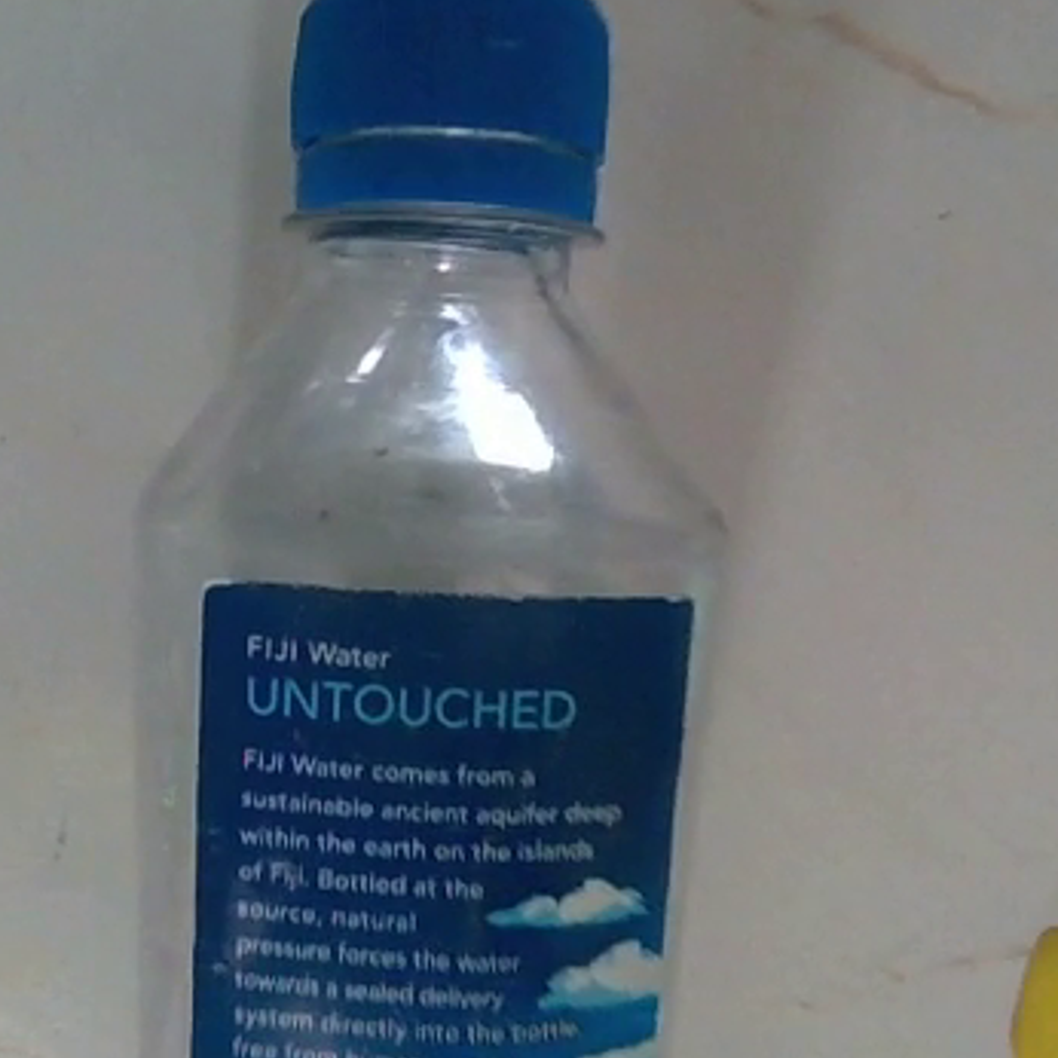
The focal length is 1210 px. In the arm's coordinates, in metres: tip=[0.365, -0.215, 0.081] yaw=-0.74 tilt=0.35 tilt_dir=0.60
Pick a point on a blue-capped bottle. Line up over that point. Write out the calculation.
Blue-capped bottle: at (359, 613)
Going straight down, the gripper lands at: (403, 955)
Error right in the image ≈ -0.003 m
Error up in the image ≈ 0.028 m
Image right, in the arm's axes = (cos(yaw), sin(yaw)) = (cos(-0.74), sin(-0.74)) = (0.738, -0.674)
Image up, in the arm's axes = (-sin(yaw), cos(yaw)) = (0.674, 0.738)
Move = error right × image right + error up × image up = -0.003 × (0.738, -0.674) + 0.028 × (0.674, 0.738) = (0.017, 0.023) m
Goal = tip + move = (0.365, -0.215) + (0.017, 0.023) = (0.382, -0.192) m
Distance to move = √(0.017² + 0.023²) = 0.029 m
Already lined up (within 0.02 m)? 0.029 ≥ 0.02, so no
